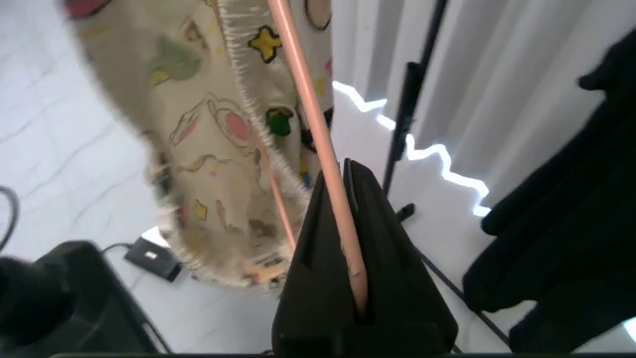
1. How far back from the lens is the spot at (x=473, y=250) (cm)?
112.0 centimeters
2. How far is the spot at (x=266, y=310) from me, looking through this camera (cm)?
106.6 centimeters
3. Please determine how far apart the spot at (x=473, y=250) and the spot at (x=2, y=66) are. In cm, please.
274.8 centimeters
